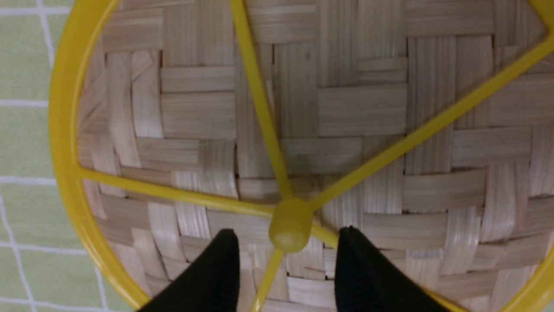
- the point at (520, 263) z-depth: 0.133 meters
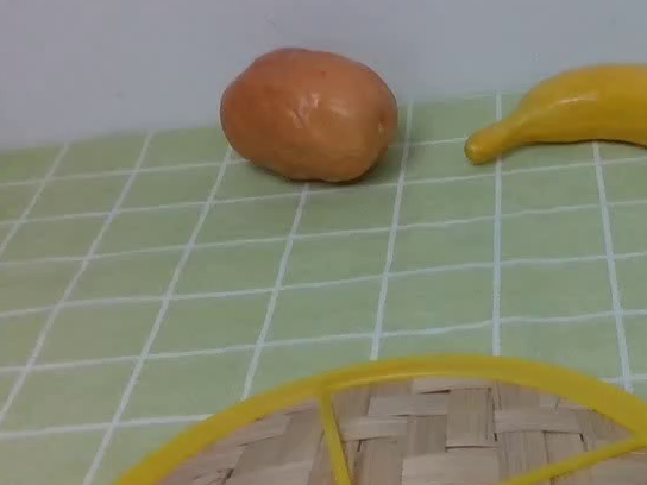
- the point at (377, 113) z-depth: 0.487 meters
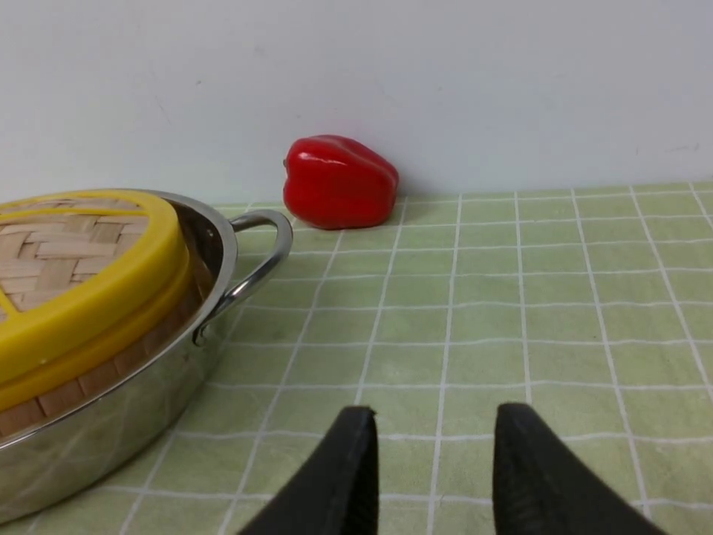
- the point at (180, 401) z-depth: 0.372 meters
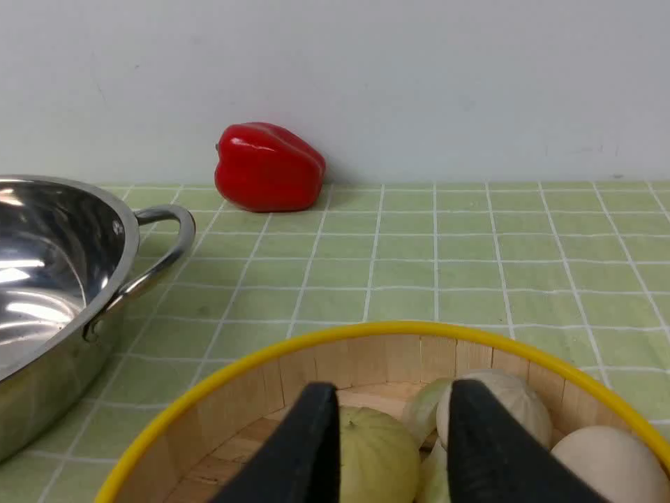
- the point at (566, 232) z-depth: 0.490 meters
